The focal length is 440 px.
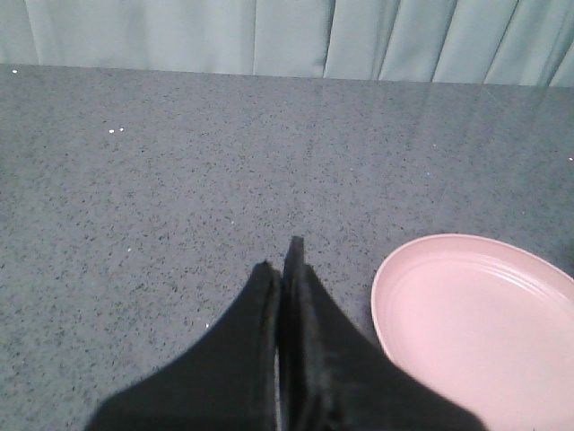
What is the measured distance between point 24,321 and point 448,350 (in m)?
0.324

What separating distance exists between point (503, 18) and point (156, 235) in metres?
0.635

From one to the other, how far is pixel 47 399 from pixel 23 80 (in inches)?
19.74

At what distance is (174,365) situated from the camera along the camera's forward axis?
69mm

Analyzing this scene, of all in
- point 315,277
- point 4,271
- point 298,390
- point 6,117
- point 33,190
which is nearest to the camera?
point 298,390

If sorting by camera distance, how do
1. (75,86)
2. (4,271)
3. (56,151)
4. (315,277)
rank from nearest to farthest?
(315,277) < (4,271) < (56,151) < (75,86)

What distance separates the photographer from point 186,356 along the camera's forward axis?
0.236 ft

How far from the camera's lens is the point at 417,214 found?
475mm

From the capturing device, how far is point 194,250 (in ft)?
1.331

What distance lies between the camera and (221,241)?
0.417m

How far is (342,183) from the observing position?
50.6cm

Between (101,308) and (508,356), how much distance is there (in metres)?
0.319

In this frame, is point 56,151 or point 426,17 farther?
point 426,17

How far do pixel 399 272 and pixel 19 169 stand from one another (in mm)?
407

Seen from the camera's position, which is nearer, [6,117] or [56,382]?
[56,382]

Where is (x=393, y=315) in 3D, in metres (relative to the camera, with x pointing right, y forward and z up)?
(0.086, 0.359, -0.098)

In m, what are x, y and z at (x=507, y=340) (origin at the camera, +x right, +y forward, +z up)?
(0.175, 0.354, -0.116)

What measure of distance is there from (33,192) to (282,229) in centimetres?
25.3

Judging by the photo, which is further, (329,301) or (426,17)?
(426,17)

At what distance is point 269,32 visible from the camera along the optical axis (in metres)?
0.676

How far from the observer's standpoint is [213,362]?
0.070 metres

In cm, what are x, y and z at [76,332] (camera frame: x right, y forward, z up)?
(-15.8, 33.1, -10.2)

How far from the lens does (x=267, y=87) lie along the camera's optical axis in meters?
0.686
